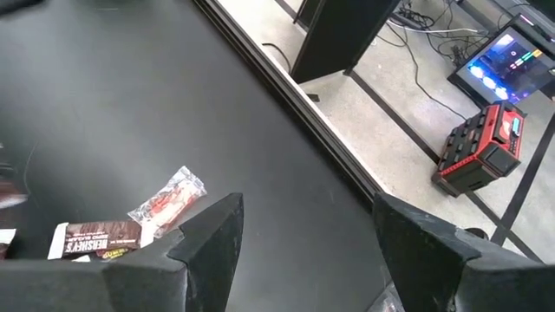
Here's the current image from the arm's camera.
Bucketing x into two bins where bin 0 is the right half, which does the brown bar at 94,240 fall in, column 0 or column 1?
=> column 1
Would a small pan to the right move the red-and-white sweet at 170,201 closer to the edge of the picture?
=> yes
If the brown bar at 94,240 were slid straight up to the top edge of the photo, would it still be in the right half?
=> no
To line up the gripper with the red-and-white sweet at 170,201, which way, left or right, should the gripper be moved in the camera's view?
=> left
